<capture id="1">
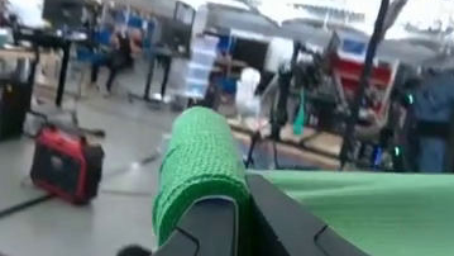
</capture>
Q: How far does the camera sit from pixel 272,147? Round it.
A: 7 ft.
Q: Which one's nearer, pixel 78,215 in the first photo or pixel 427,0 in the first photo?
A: Pixel 78,215 in the first photo.
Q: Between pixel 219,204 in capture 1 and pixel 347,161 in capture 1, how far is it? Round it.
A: 7 ft.
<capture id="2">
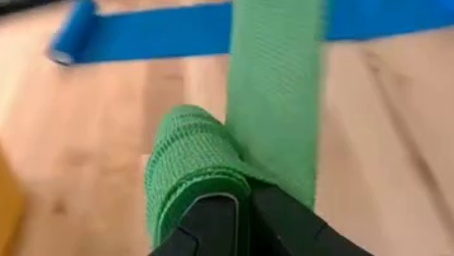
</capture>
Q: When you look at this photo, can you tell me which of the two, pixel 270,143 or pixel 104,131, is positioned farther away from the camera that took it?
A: Pixel 104,131.
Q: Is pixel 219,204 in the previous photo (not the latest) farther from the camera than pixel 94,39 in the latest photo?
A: No.
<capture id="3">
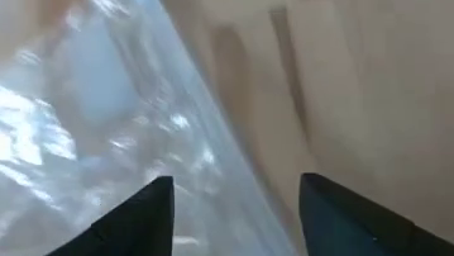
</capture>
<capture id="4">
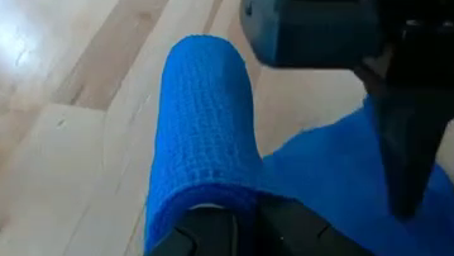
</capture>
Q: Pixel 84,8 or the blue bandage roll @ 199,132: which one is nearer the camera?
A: The blue bandage roll @ 199,132.
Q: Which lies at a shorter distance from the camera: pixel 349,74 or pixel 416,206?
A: Pixel 416,206.
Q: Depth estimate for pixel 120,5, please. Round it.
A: 1 ft.
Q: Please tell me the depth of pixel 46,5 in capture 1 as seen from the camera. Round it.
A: 13 ft.
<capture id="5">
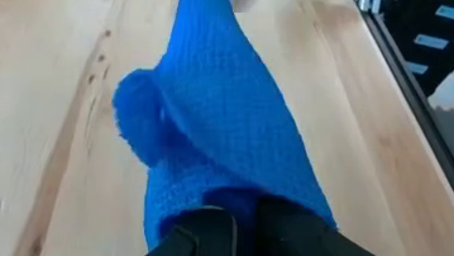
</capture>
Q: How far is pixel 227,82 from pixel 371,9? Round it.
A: 1 ft.
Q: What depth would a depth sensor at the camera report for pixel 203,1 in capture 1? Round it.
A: 17 ft.
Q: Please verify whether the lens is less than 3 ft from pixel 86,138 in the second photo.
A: Yes.
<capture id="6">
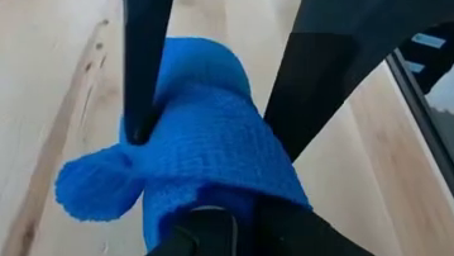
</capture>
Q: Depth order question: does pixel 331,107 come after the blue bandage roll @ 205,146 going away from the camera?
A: Yes.
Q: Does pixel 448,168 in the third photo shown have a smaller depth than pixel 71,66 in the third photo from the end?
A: Yes.
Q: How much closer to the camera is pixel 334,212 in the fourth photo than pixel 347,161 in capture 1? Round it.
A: 6 ft.
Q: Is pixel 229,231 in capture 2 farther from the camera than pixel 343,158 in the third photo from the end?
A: No.
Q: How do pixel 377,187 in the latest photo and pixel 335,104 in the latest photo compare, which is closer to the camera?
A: Pixel 335,104 in the latest photo.
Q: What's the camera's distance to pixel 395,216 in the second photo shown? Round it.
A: 1 ft.
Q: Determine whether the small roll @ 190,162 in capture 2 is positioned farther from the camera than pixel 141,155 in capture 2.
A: No.
